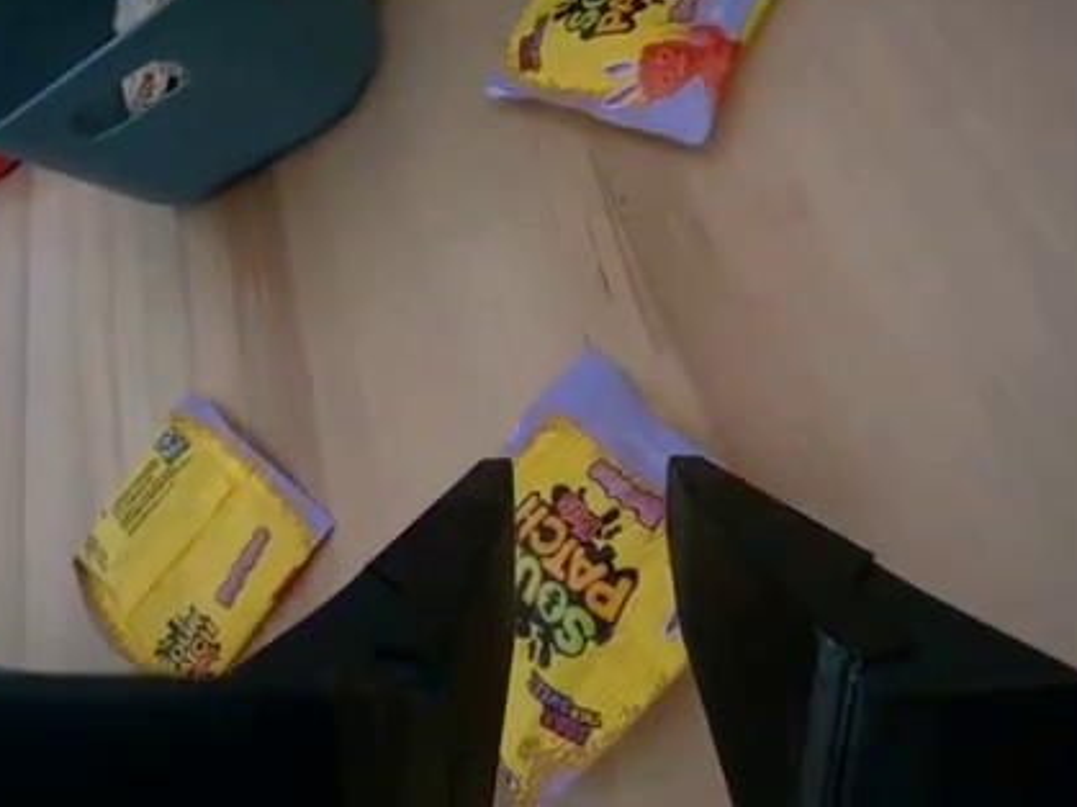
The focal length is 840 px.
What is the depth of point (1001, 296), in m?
0.18
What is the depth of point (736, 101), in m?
0.22
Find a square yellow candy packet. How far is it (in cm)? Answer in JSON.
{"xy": [597, 656], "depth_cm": 18.0}
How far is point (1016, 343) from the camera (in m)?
0.17
